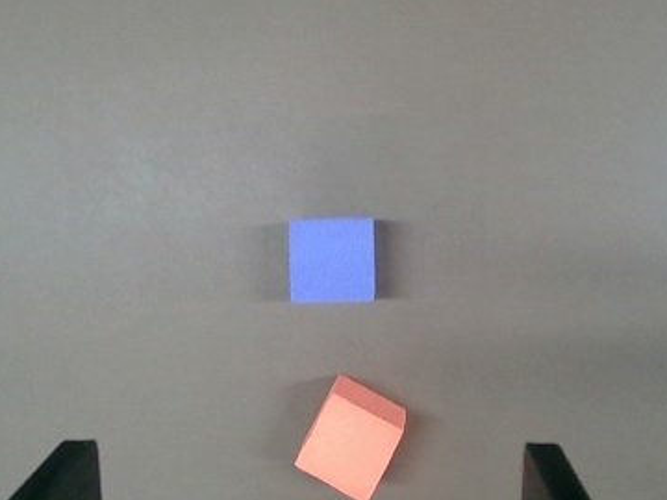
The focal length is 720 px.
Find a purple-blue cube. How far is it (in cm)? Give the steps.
Position in the image: (332, 250)
Edges: (289, 260), (375, 260)
Apparent span = 375 - 289 = 86 px
Physical span: about 6.2 cm
Distance = focal length * physical span / apparent span = 720 * 6.2 / 86 = 51.9 cm
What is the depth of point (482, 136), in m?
0.574
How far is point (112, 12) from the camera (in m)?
0.589
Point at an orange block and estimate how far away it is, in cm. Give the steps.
Position in the image: (356, 432)
Edges: (315, 420), (390, 457)
Apparent span = sqrt((390 - 315)^2 + (457 - 420)^2) = 84 px
Physical span: about 6.0 cm
Distance = focal length * physical span / apparent span = 720 * 6.0 / 84 = 51.4 cm
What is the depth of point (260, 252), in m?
0.581
